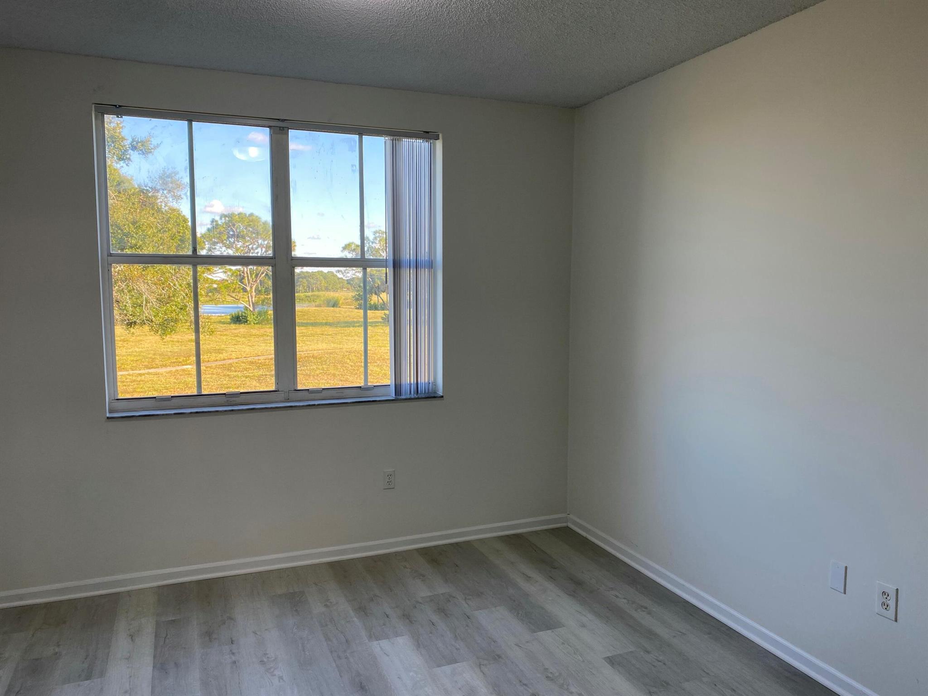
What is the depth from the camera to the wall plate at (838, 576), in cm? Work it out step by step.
Edge pixels: (839, 562), (837, 592)
True size parallel to the image plane ~ 11.8 cm
Size in pixels = sqrt((839 - 837)**2 + (592 - 562)**2) = 30 px
Focal length ~ 700 px
Depth = focal length * true size / size in pixels = 700 * 11.8 / 30 = 275.3 cm
